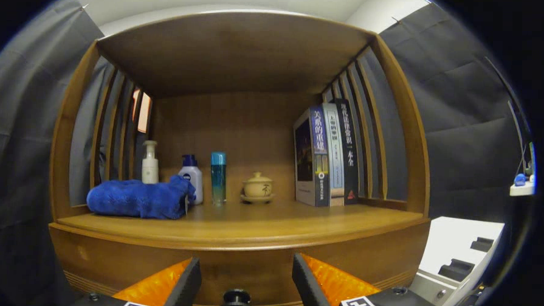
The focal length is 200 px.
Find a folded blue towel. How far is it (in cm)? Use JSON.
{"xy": [137, 198], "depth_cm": 27.3}
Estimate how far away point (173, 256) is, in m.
0.195
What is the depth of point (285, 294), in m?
0.191
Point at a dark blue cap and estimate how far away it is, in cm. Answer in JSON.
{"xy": [189, 161], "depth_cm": 50.0}
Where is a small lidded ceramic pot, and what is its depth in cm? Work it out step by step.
Location: (258, 187)
Edges: (242, 187), (272, 187)
Span in the image = 272 - 242 = 30 px
Real span ≈ 7.5 cm
Distance = focal length * real span / span in the image = 200 * 7.5 / 30 = 50.0 cm
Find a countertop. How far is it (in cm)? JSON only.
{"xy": [240, 224], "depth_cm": 28.0}
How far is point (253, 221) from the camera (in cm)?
29.2
